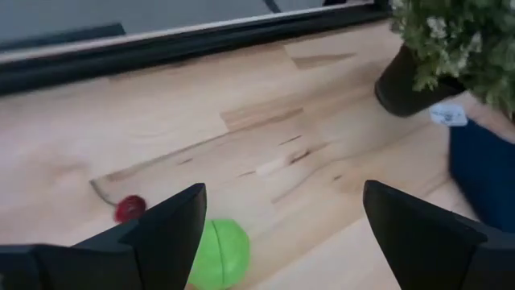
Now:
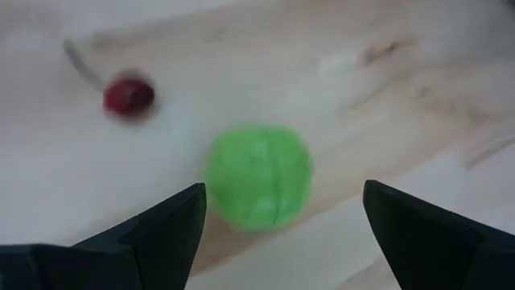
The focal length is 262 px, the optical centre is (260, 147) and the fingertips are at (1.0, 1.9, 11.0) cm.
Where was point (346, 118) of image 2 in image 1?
[277, 206]
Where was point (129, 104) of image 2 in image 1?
[130, 212]
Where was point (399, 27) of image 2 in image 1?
[311, 137]
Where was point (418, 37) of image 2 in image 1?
[325, 142]
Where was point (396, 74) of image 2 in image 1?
[312, 169]
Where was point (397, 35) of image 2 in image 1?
[310, 142]
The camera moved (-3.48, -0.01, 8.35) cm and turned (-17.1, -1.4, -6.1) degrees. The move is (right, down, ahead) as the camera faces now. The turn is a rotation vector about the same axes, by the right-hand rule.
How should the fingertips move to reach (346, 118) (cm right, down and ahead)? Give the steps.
Match in image 1: (277, 206)
Lens distortion: small
Corrected for the turn = (277, 206) rotated by (17.1, 1.4, 6.1) degrees = (281, 129)
Disparity in x = 281 - 346 = -65 px
Pixels from centre = 281 - 260 = 21 px
Depth = (focal length · move right - pixels from centre · move ahead) / disparity = (262 · (-3.48) - 21 · 8.35) / (-65) = (-911.76 - 175.35) / (-65) = -1087.11 / (-65) = 16.7 cm
Right of the camera = (x - centre x) · depth / focal length = (346 - 260) · 16.7 / 262 = 5.5 cm
Down from the camera = (y - centre y) · depth / focal length = (118 - 147) · 16.7 / 262 = -1.8 cm
From the fingertips = (right, down, depth) - fingertips = (5.5, -1.8, 16.7) - (1.0, 1.9, 11.0) = (4.5, -3.7, 5.7) cm
Between the fingers? no
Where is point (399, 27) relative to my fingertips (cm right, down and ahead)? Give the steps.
Match in image 1: (311, 137)
Lens distortion: small
Corrected for the turn = (311, 137) rotated by (17.1, 1.4, 6.1) degrees = (326, 62)
Disparity in x = 326 - 399 = -73 px
Pixels from centre = 326 - 260 = 66 px
Depth = (focal length · move right - pixels from centre · move ahead) / disparity = (262 · (-3.48) - 66 · 8.35) / (-73) = (-911.76 - 551.1) / (-73) = -1462.86 / (-73) = 20.0 cm
Right of the camera ≈ 10.8 cm
Down from the camera ≈ -9.3 cm
From the fingertips = (right, down, depth) - fingertips = (10.8, -9.3, 20.0) - (1.0, 1.9, 11.0) = (9.8, -11.2, 9.0) cm
Between the fingers? no
